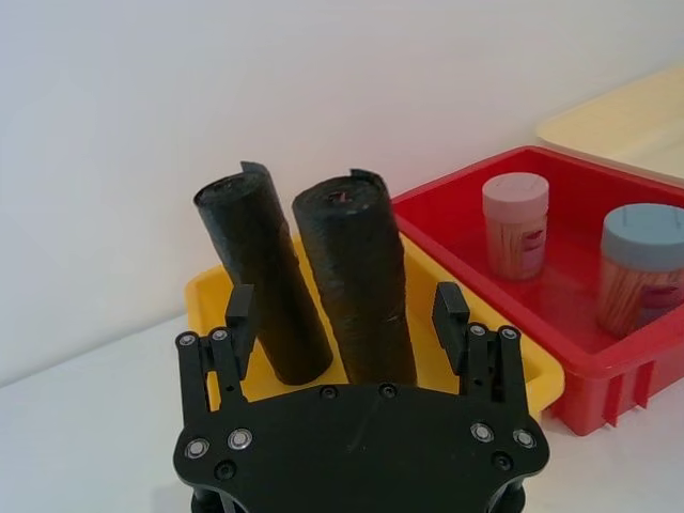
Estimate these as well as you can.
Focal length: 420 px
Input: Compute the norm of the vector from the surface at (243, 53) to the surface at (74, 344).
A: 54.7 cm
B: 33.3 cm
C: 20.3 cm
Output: B
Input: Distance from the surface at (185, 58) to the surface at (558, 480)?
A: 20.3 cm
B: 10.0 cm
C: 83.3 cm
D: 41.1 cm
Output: D
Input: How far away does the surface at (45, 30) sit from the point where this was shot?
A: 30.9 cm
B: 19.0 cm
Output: A
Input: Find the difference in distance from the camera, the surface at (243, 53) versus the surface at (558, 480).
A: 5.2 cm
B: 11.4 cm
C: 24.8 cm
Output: B
